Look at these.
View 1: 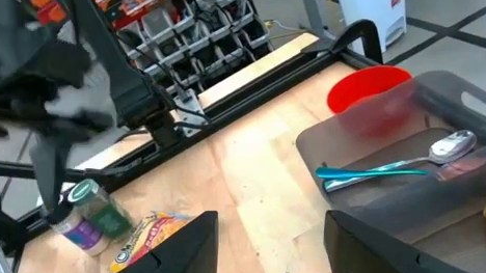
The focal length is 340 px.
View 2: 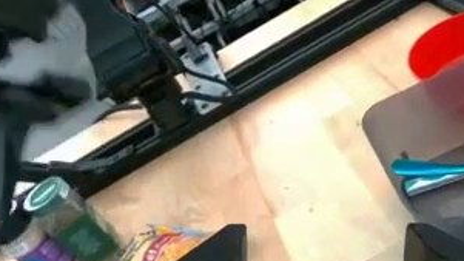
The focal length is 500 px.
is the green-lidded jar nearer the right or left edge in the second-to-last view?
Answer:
Left.
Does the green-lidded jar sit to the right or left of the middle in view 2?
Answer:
Left.
